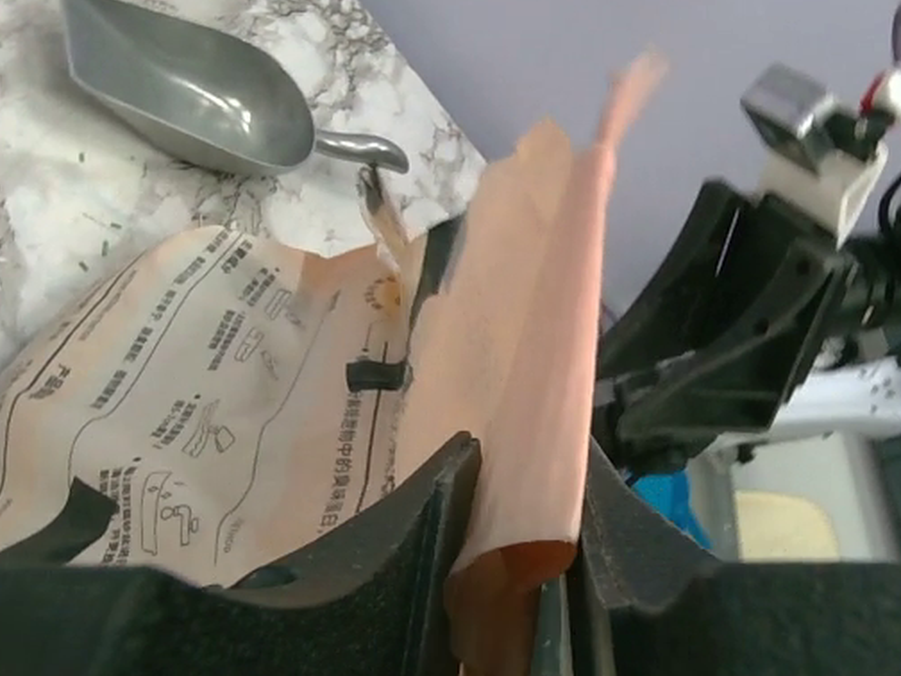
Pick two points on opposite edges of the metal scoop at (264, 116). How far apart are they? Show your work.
Physical size ≈ 21.8 cm
Endpoints: (68, 51), (409, 164)
Size in pixels = √((409 - 68)² + (164 - 51)²) = 359 px
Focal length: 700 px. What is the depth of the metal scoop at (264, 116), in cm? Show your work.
Distance from the camera = focal length · physical size / size in pixels = 700 · 21.8 / 359 = 42.5 cm
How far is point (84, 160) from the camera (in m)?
0.33
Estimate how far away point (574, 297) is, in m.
0.14
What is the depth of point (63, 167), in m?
0.32
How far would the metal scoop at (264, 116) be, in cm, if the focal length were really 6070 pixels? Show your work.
Distance from the camera = focal length · physical size / size in pixels = 6070 · 21.8 / 359 = 368.6 cm
